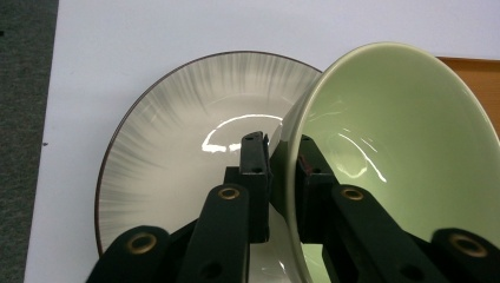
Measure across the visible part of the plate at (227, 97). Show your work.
Actual size ≈ 14.0 cm
Edges: (96, 236), (263, 53)
Size in the image = √((263 - 96)² + (236 - 53)²) = 248 px
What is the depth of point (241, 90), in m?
0.18
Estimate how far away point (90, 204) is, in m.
0.14
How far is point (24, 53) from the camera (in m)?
0.81
